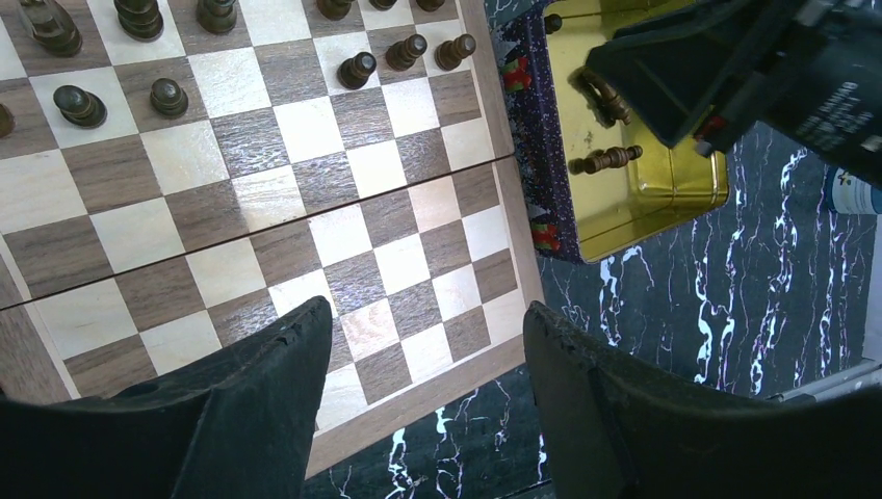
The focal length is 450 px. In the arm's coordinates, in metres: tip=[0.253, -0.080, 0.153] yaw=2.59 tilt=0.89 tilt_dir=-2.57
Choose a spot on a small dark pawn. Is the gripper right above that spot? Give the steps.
Small dark pawn: pixel (81, 106)
Where the gripper would land: (331, 267)
Gap right in the image ≈ -0.104 m
Gap up in the image ≈ 0.073 m
Image right, in the arm's axes = (cos(yaw), sin(yaw)) = (cos(2.59), sin(2.59)) = (-0.852, 0.524)
Image up, in the arm's axes = (-sin(yaw), cos(yaw)) = (-0.524, -0.852)
Move = gap right · image right + gap up · image up = -0.104 · (-0.852, 0.524) + 0.073 · (-0.524, -0.852) = (0.050, -0.117) m
New position = tip + move = (0.253, -0.080) + (0.050, -0.117) = (0.303, -0.197) m
Length of the move = √(0.050² + (-0.117)²) = 0.127 m
Lined up (within 0.02 m)? 0.127 ≥ 0.02, so no
